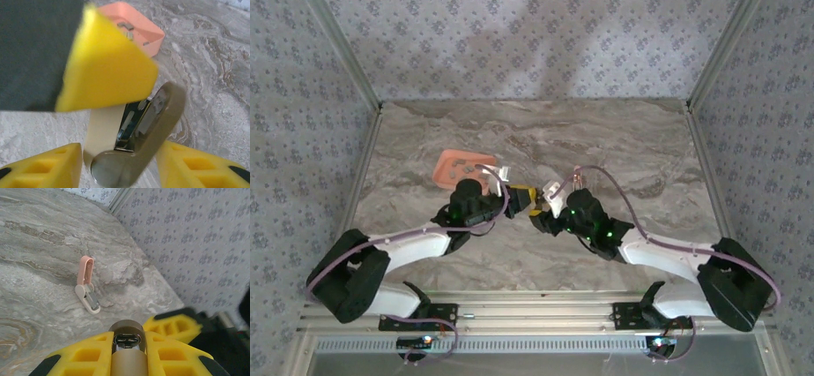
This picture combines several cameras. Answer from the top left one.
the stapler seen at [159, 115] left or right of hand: right
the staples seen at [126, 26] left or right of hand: right
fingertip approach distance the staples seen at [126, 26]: 359 mm
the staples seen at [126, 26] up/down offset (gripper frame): up 38 mm
